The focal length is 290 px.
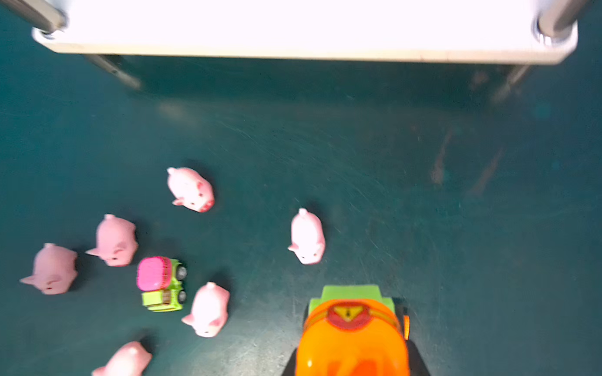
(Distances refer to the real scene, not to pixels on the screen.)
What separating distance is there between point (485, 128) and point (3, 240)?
1.788 ft

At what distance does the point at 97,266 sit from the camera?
353mm

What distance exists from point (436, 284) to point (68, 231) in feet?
1.32

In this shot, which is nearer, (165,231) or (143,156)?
(165,231)

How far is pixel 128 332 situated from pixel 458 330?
0.33 meters

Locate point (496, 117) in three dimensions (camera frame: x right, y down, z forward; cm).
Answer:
(19.9, -6.7, 27.3)

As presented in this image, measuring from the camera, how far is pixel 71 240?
1.200 ft

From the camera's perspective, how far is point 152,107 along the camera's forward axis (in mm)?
371

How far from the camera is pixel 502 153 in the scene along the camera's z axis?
0.27 metres

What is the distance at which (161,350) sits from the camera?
0.32 m

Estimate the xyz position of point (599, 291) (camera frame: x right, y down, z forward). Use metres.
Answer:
(0.271, 0.088, 0.227)

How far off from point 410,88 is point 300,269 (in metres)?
0.21

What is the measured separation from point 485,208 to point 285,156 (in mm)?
208

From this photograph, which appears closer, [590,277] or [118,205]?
[590,277]

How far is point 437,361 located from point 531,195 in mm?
173

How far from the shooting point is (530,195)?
254 mm

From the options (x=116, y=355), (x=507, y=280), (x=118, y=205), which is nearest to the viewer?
(x=507, y=280)

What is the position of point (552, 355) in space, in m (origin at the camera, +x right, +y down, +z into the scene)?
(0.225, 0.141, 0.229)

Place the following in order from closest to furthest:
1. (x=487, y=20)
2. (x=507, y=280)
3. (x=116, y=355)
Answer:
(x=487, y=20) < (x=507, y=280) < (x=116, y=355)

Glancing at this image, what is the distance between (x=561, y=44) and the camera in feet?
0.69

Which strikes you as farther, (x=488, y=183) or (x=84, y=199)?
(x=84, y=199)

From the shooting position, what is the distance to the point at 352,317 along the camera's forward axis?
65mm

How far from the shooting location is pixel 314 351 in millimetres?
62
